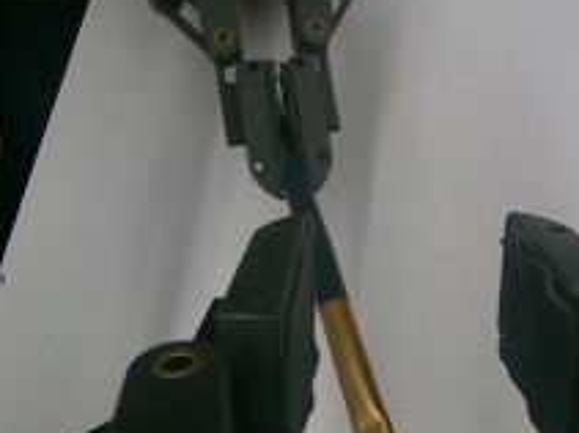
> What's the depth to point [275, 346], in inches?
2.8in
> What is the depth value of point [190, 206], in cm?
24.5cm
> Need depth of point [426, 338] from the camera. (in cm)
23.6cm
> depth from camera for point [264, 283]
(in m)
0.079m
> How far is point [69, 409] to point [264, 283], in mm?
169mm
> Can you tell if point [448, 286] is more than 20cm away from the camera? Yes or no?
Yes
